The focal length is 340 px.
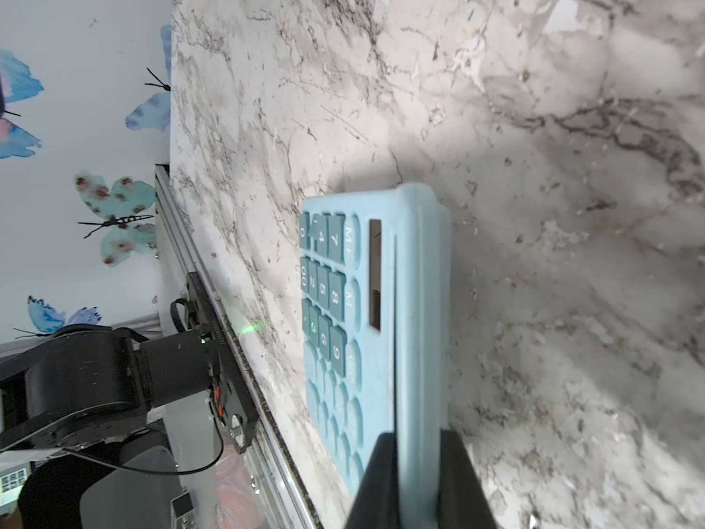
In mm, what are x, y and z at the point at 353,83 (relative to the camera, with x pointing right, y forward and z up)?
(2, 170, 83)

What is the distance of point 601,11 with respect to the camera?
81mm

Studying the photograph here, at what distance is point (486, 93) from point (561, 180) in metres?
0.04

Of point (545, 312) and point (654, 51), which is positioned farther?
point (545, 312)

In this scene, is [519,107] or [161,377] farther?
[161,377]

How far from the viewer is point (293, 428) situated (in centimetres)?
29.2

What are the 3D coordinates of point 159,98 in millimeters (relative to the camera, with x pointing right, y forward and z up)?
(-257, 519, 213)

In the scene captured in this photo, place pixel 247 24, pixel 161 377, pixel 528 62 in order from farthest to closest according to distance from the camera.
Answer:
1. pixel 161 377
2. pixel 247 24
3. pixel 528 62

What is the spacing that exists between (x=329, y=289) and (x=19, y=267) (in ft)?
2.04

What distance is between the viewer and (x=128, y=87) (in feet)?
1.64

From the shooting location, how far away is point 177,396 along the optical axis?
382 millimetres

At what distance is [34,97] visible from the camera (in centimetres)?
46.8

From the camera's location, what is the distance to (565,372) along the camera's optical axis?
4.06 inches

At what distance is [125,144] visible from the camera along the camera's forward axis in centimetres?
53.7

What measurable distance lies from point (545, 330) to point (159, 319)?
2.483ft

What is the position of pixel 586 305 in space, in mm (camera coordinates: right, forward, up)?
(72, 95, -12)

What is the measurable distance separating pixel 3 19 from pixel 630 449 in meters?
0.62

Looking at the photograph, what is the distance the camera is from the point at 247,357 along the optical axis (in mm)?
362

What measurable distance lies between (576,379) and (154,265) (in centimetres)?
69.4

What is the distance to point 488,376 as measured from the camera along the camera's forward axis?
0.13 m

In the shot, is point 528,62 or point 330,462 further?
point 330,462

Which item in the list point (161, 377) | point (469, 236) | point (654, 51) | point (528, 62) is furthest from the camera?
point (161, 377)

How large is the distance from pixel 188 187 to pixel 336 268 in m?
0.37
